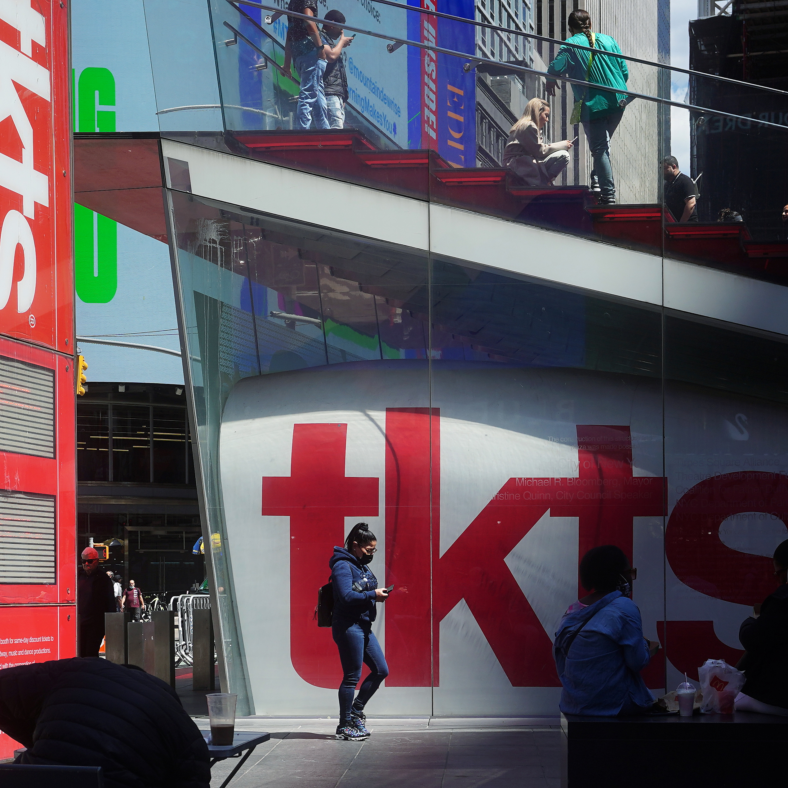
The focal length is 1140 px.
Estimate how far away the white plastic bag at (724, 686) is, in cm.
518.4
